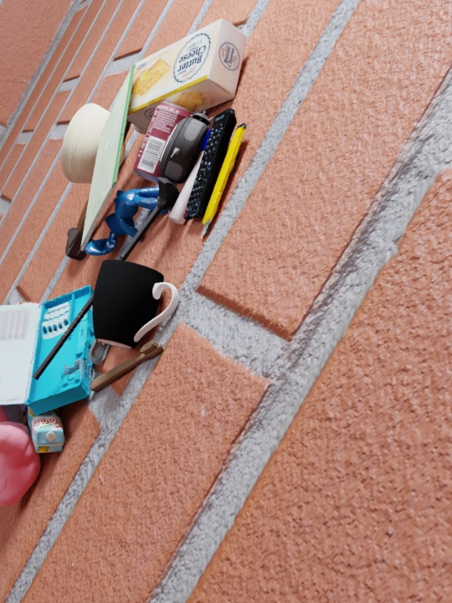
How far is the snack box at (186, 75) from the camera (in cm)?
117.9
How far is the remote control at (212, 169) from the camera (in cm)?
101.1
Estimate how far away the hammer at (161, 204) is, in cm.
104.6
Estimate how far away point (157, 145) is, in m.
1.115
